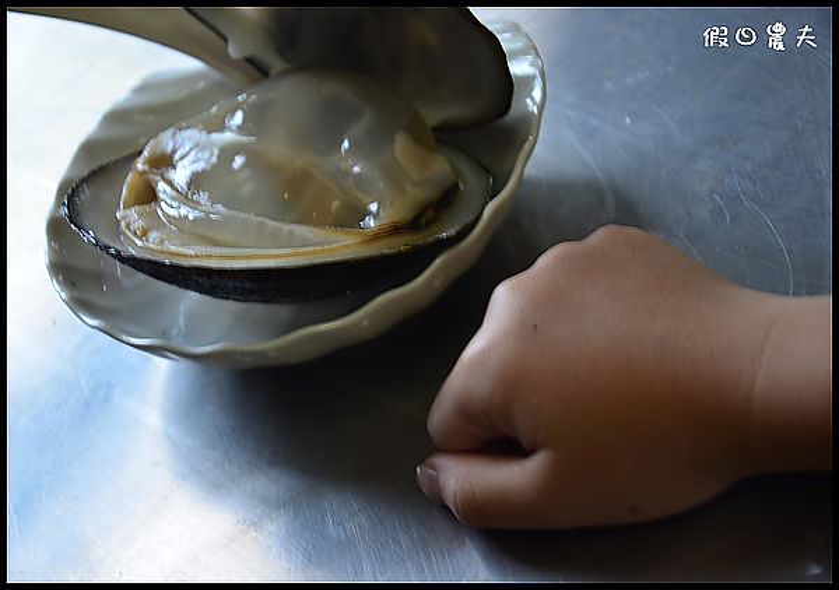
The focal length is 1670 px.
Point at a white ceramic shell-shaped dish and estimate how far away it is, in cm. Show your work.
Position in the image: (269, 325)
Opposite edges: (59, 291), (520, 174)
Apparent size = √((520 - 59)² + (291 - 174)²) = 476 px
Physical size ≈ 13.0 cm
Distance from the camera = focal length × physical size / apparent size = 1670 × 13.0 / 476 = 45.6 cm
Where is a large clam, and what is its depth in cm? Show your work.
Position in the image: (308, 160)
Opposite edges: (106, 252), (505, 67)
Apparent size = √((505 - 106)² + (252 - 67)²) = 440 px
Physical size ≈ 12.0 cm
Distance from the camera = focal length × physical size / apparent size = 1670 × 12.0 / 440 = 45.5 cm
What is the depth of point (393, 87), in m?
0.48
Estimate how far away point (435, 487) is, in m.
0.41
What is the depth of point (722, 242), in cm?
45.2
